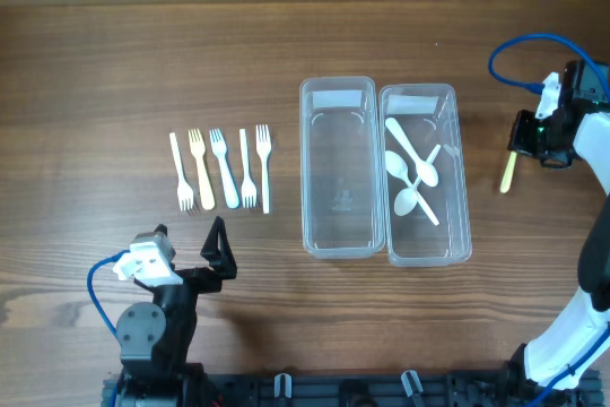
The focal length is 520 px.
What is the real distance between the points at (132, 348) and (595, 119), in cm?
61.2
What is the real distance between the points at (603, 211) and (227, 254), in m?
0.476
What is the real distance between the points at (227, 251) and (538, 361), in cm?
43.9
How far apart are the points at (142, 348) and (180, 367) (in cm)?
10.9
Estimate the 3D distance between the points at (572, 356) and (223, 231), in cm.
48.0
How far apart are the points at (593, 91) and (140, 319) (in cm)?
67.0
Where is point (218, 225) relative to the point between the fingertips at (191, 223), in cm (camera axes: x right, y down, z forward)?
4.7, 0.2, -3.0
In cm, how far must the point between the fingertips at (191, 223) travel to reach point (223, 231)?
5.6
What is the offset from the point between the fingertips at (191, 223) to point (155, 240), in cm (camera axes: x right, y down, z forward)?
-5.0, 2.4, -0.8
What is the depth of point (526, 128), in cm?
84.8
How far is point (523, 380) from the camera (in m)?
0.686
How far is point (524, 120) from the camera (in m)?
0.848
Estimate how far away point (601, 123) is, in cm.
63.0
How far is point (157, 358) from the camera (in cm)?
58.5
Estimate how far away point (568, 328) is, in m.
0.598
